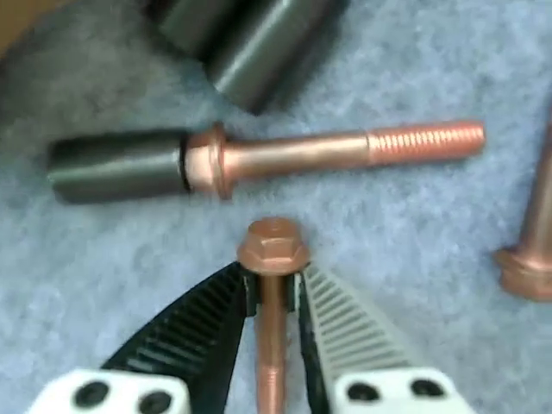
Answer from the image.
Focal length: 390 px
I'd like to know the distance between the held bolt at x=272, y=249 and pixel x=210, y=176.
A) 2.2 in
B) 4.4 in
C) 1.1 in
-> C
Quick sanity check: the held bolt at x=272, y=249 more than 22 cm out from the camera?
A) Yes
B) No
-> B
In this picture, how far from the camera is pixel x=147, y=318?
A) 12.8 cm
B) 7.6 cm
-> A
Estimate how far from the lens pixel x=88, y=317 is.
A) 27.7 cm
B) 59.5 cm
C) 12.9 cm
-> C
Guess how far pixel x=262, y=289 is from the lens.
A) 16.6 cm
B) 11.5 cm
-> B
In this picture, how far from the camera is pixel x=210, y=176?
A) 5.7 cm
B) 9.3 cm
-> B
